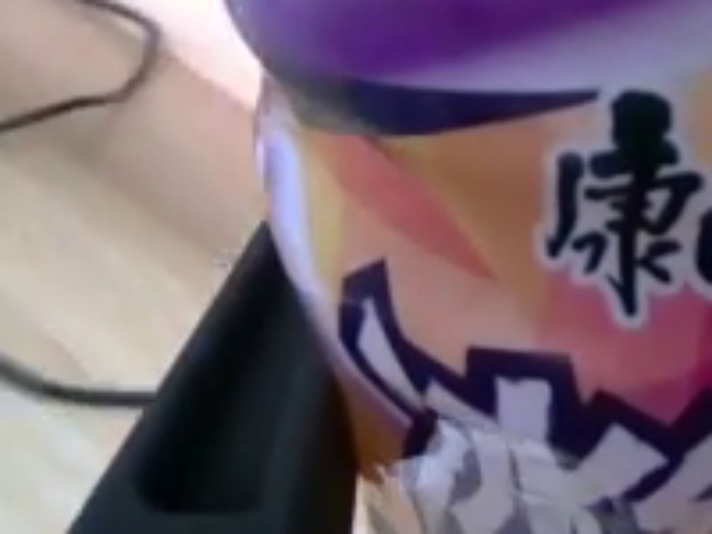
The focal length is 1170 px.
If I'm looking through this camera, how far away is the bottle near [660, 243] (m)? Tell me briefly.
The depth of the bottle near [660, 243] is 0.069 m.

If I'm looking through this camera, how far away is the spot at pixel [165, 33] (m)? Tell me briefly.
The depth of the spot at pixel [165, 33] is 0.640 m.

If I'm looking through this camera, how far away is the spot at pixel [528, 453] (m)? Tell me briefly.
The depth of the spot at pixel [528, 453] is 0.084 m.

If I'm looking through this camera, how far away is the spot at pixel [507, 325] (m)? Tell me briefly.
The depth of the spot at pixel [507, 325] is 0.077 m.

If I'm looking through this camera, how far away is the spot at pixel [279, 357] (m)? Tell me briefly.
The depth of the spot at pixel [279, 357] is 0.100 m.

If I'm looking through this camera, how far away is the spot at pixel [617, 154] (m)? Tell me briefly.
The depth of the spot at pixel [617, 154] is 0.066 m.

